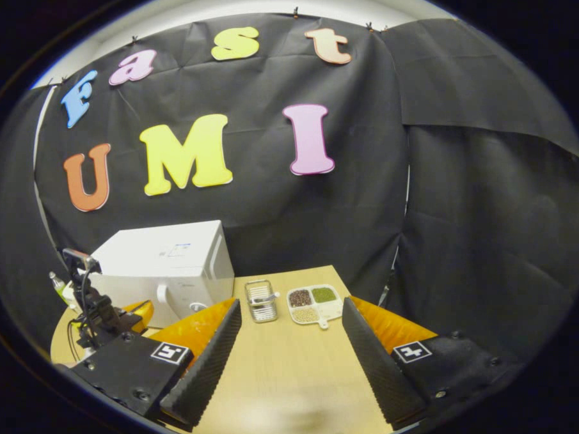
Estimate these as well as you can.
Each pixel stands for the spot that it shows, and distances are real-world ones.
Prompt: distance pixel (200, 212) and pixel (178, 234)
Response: 188 mm

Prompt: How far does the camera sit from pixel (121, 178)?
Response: 572 mm

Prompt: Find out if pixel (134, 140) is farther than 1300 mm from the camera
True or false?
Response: False

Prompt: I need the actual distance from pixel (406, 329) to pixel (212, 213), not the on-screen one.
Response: 748 mm

